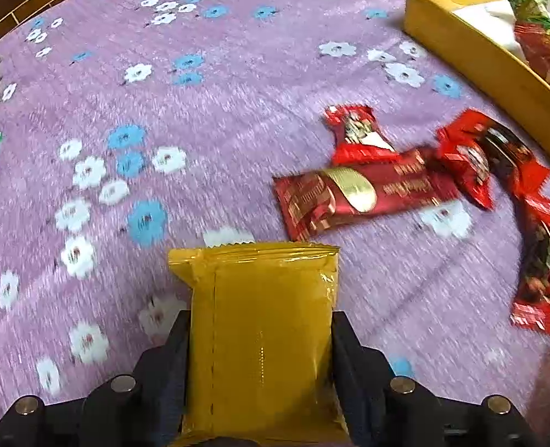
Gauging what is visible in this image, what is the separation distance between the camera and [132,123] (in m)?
0.19

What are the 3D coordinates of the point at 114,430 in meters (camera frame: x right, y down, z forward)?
(-0.034, 0.045, 0.057)

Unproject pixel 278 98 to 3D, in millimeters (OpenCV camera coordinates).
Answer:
(2, -74, 190)

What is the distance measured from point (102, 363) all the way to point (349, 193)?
130 millimetres

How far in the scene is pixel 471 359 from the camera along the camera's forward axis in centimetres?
11.2

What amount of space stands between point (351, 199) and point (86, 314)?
13.1 centimetres

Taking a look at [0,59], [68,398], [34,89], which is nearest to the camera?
[68,398]

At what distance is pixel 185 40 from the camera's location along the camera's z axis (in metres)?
0.24

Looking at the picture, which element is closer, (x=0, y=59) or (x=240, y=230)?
(x=240, y=230)

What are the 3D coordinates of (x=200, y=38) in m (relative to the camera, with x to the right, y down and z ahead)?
(-0.058, -0.149, 0.238)

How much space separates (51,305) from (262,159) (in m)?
0.13

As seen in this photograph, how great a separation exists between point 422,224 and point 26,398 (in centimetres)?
16.2

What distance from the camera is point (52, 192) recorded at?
17.4 cm

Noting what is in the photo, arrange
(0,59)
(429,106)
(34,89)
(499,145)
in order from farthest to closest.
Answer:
(0,59) → (34,89) → (429,106) → (499,145)

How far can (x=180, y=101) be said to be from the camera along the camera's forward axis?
0.20 metres

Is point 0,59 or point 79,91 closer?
point 79,91

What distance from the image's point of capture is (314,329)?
0.323ft

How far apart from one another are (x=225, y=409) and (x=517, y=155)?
0.567 ft

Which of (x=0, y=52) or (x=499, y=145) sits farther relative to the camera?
(x=0, y=52)

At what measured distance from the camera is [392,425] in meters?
0.07

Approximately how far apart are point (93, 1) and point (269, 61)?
1.014 ft

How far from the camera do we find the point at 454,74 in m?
0.19

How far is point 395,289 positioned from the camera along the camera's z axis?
0.428 feet
